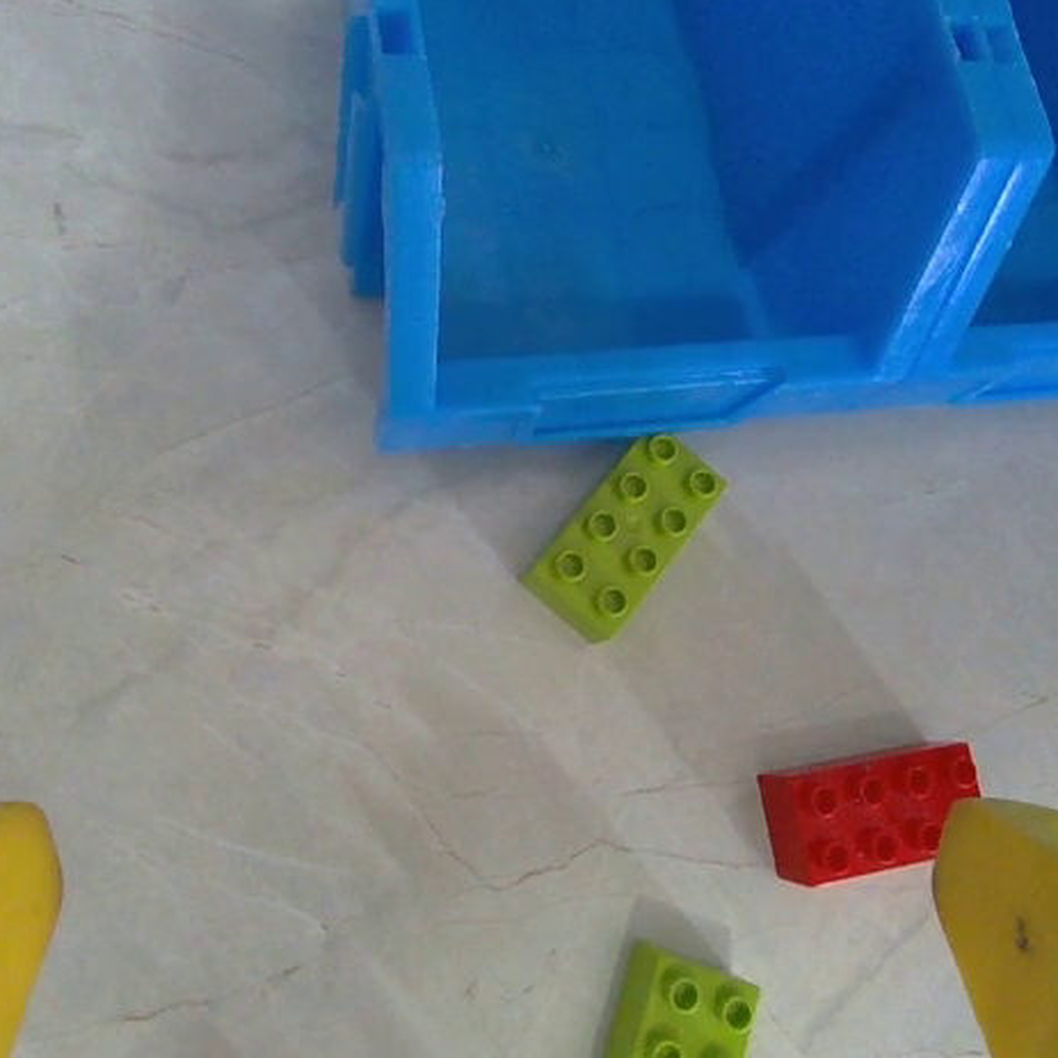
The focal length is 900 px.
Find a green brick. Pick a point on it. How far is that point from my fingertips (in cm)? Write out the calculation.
Where the fingertips would meet: pixel (494, 852), depth ≈ 9.3 cm
Green brick: pixel (627, 538), depth ≈ 27.0 cm
Ahead = object depth − fingertip depth = 27.0 − 9.3 = 17.7 cm
Right of the fingertips ≈ 4.1 cm
Down from the fingertips ≈ -2.7 cm
Total distance = √(ahead² + right² + down²) = √(17.7² + 4.1² + (-2.7)²) = 18.4 cm
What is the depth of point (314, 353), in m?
0.28
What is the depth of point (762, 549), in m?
0.30
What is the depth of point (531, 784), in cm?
26.6
